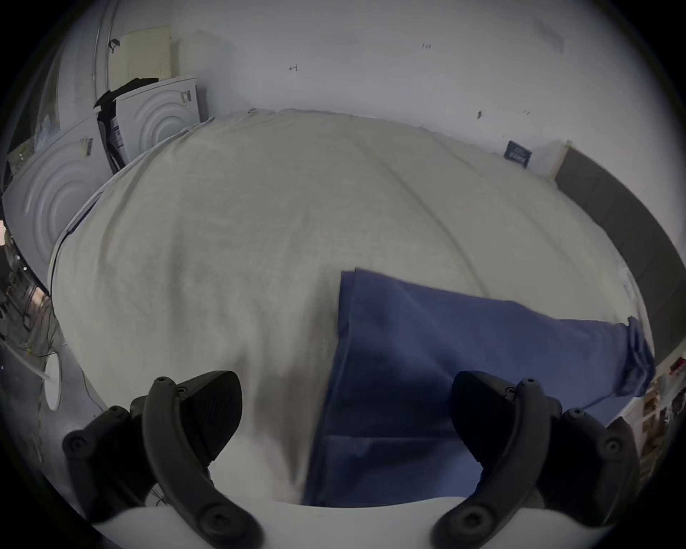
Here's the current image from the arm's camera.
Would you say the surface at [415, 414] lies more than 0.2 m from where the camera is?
No.
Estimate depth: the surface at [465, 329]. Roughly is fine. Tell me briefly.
The surface at [465, 329] sits about 0.12 m away.
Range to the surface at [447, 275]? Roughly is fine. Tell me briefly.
About 0.15 m from the camera.
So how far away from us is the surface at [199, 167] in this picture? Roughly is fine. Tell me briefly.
The surface at [199, 167] sits about 0.26 m away.
